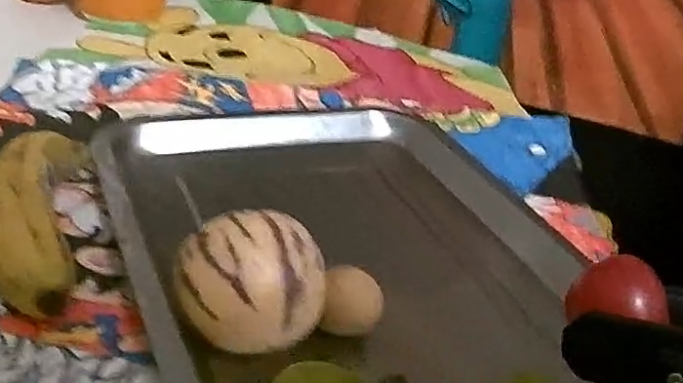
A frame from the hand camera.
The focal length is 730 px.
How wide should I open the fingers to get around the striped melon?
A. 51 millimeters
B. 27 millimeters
A. 51 millimeters

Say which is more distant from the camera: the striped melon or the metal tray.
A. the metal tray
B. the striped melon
A. the metal tray

